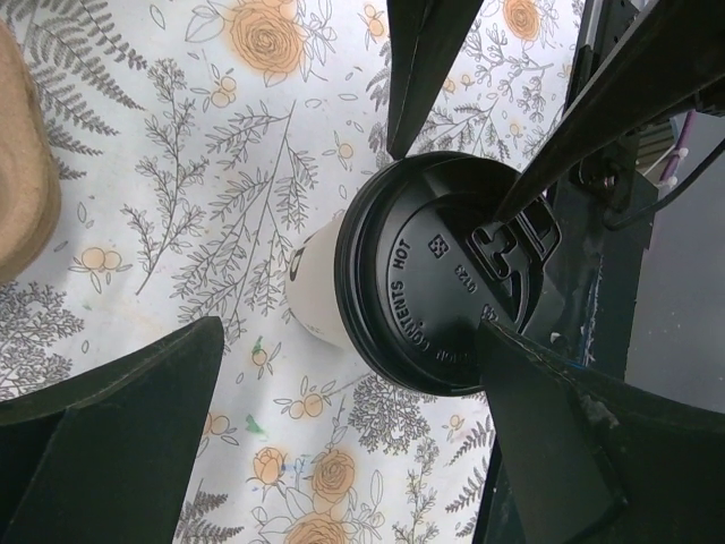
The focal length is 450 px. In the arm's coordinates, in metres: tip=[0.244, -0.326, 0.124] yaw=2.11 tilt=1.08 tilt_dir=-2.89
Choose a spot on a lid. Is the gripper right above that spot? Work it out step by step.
Lid: at (426, 266)
Going straight down, the gripper lands at: (349, 329)
Offset right in the image ~ 0.020 m
Offset up in the image ~ 0.020 m
Image right, in the arm's axes = (cos(yaw), sin(yaw)) = (cos(2.11), sin(2.11)) = (-0.513, 0.858)
Image up, in the arm's axes = (-sin(yaw), cos(yaw)) = (-0.858, -0.513)
Move = offset right * image right + offset up * image up = 0.020 * (-0.513, 0.858) + 0.020 * (-0.858, -0.513) = (-0.027, 0.007) m
Target = tip + move = (0.244, -0.326) + (-0.027, 0.007) = (0.217, -0.319) m
Distance to move = sqrt((-0.027)**2 + 0.007**2) = 0.028 m
Lined up (within 0.02 m)? 0.028 >= 0.02, so no
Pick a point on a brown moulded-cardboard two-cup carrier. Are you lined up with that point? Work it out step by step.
Brown moulded-cardboard two-cup carrier: at (28, 170)
Going straight down, the gripper lands at: (349, 329)
Offset right in the image ~ -0.099 m
Offset up in the image ~ 0.050 m
Image right, in the arm's axes = (cos(yaw), sin(yaw)) = (cos(2.11), sin(2.11)) = (-0.513, 0.858)
Image up, in the arm's axes = (-sin(yaw), cos(yaw)) = (-0.858, -0.513)
Move = offset right * image right + offset up * image up = -0.099 * (-0.513, 0.858) + 0.050 * (-0.858, -0.513) = (0.008, -0.111) m
Target = tip + move = (0.244, -0.326) + (0.008, -0.111) = (0.252, -0.437) m
Distance to move = sqrt(0.008**2 + (-0.111)**2) = 0.111 m
Lined up (within 0.02 m)? 0.111 >= 0.02, so no
